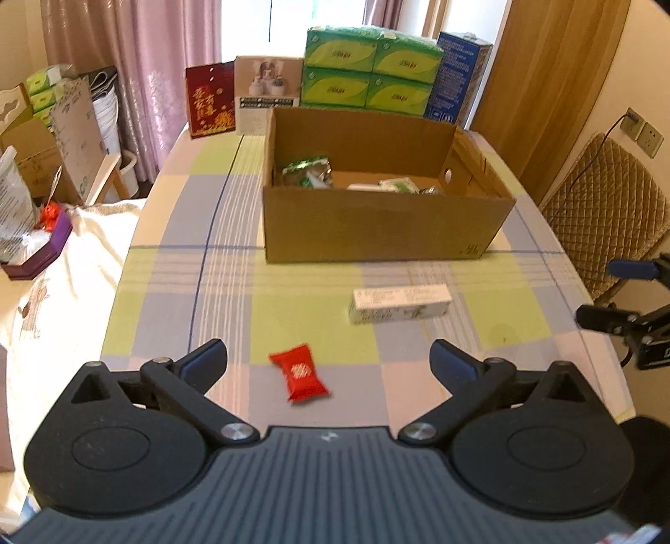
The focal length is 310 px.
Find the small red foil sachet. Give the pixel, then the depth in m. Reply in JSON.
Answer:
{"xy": [302, 373], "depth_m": 0.301}

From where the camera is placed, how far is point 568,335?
384mm

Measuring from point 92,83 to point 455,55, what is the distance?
136.9cm

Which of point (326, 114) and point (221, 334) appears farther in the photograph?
point (326, 114)

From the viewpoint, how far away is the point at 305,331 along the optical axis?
14.03 inches

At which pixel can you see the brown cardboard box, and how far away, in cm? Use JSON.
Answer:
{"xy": [377, 228], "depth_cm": 37.7}

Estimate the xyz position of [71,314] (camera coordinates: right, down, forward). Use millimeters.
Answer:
(-627, 119, 562)

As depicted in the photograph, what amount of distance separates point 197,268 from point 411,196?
11.15 inches

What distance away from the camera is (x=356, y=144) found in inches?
19.89

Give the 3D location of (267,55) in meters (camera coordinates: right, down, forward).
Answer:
(-0.113, -0.386, 0.470)

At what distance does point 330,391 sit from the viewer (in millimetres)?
312

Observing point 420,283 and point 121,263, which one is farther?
point 121,263

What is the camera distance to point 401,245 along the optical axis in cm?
41.1

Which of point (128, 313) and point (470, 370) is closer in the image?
point (470, 370)

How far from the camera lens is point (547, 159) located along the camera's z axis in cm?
87.1

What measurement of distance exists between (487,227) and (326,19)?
1509 millimetres

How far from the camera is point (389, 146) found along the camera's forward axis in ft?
1.69

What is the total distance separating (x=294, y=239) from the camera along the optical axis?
14.83 inches

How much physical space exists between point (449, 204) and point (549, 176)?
36.99 inches
